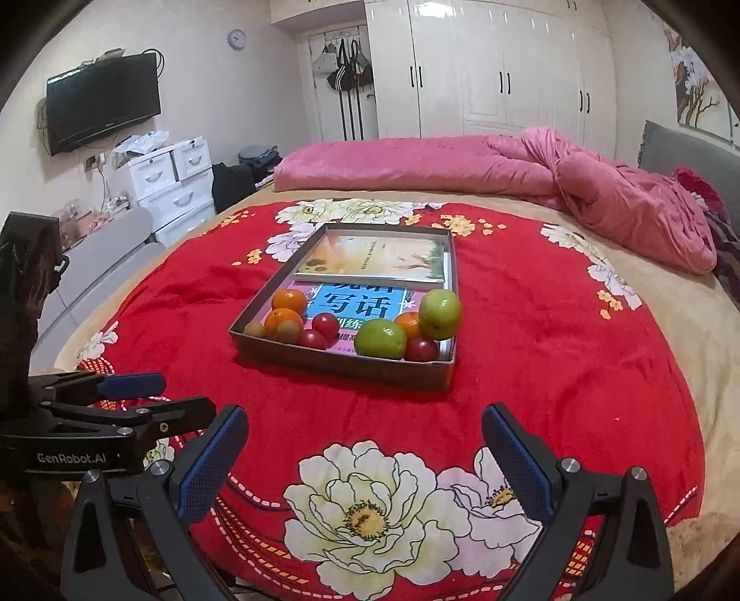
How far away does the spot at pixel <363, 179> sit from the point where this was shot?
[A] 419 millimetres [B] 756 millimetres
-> B
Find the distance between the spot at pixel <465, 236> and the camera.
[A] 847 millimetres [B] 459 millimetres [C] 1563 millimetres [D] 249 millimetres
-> B
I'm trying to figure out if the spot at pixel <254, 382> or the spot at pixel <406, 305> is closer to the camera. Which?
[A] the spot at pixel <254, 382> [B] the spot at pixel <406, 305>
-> A
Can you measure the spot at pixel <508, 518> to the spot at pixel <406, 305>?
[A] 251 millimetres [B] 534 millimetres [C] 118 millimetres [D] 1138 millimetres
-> A
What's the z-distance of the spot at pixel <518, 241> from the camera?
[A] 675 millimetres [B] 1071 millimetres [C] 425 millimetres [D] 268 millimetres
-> C
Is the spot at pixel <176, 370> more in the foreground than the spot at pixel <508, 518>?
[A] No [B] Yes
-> A
